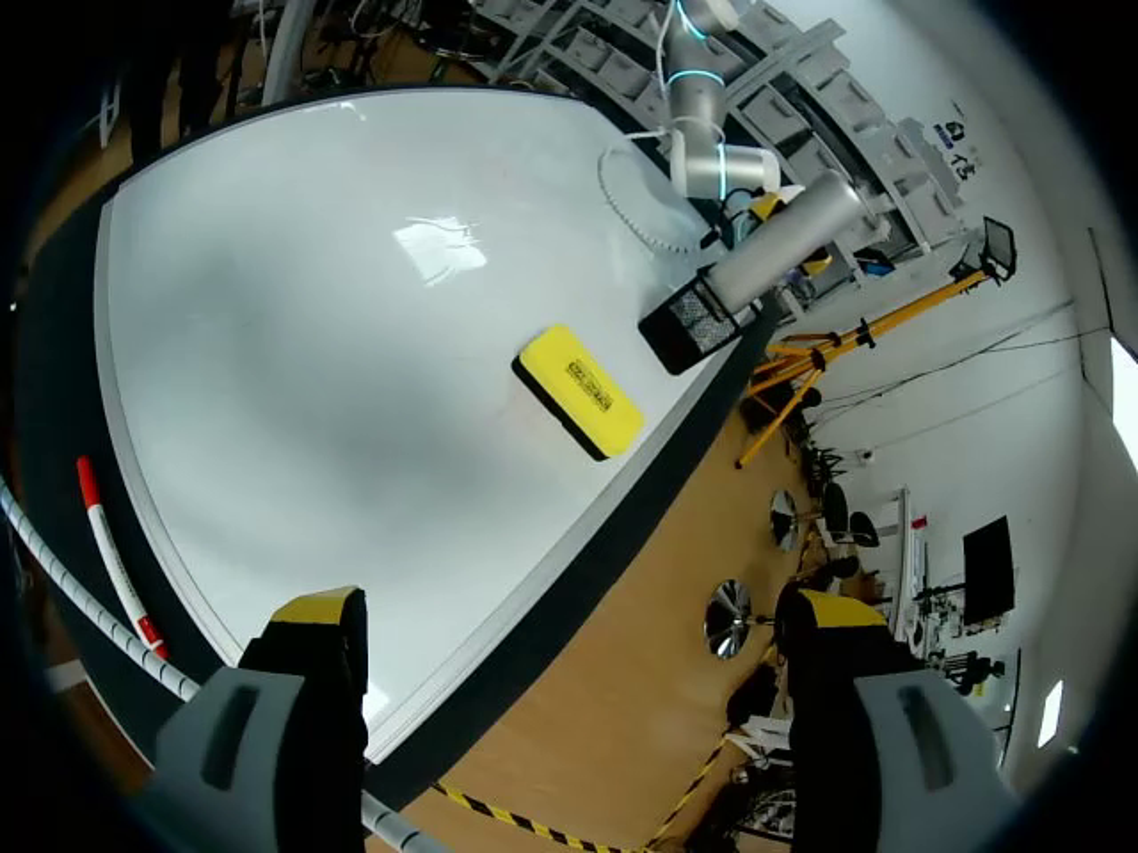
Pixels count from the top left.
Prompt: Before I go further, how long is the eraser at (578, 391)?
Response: Roughly 11.3cm.

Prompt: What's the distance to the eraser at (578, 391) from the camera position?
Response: Roughly 28.1cm.

